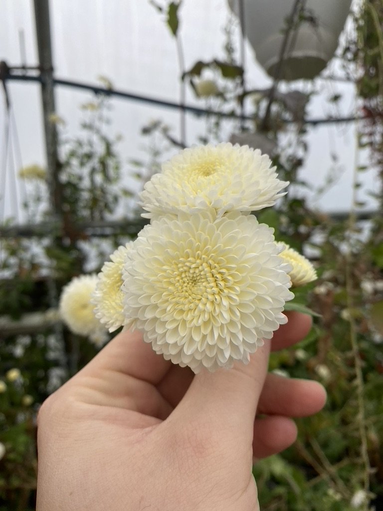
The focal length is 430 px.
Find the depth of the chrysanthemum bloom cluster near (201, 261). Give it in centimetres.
approx. 15.4 cm
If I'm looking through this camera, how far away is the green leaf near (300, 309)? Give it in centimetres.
approx. 16.8 cm
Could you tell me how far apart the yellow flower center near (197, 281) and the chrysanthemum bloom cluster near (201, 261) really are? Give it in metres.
approx. 0.007 m
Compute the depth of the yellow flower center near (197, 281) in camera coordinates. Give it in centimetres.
approx. 15.5 cm
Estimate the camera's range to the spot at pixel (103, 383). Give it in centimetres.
approx. 21.0 cm
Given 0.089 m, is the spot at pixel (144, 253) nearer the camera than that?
no
